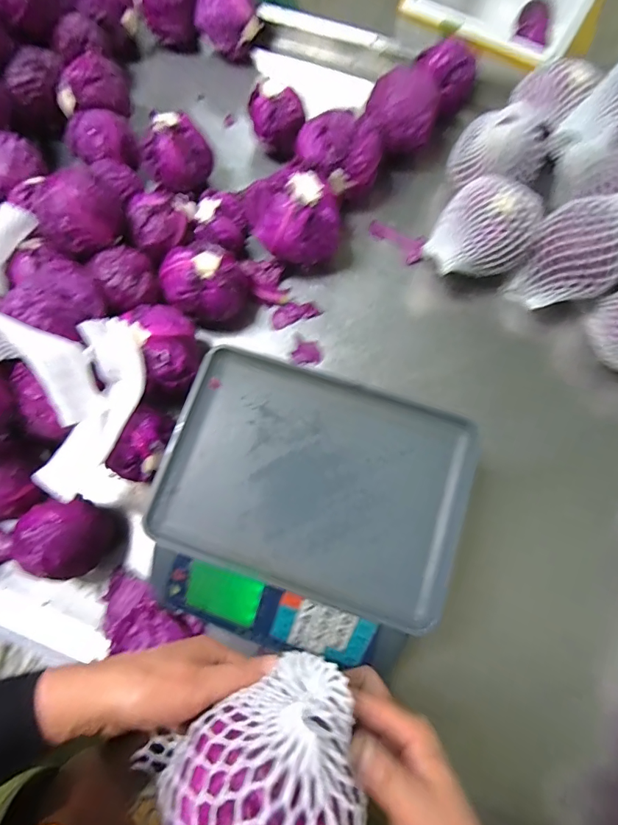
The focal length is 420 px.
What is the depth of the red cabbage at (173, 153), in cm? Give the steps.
Edges: (177, 112), (177, 193)
Physical span ≈ 13.2 cm
Span in the image = 193 − 112 = 81 px
Depth = focal length × physical span ÷ span in the image = 420 × 13.2 ÷ 81 = 68.4 cm
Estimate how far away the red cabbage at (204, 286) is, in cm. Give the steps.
Edges: (159, 285), (250, 285)
Physical span ≈ 13.3 cm
Span in the image = 250 − 159 = 91 px
Depth = focal length × physical span ÷ span in the image = 420 × 13.3 ÷ 91 = 61.4 cm
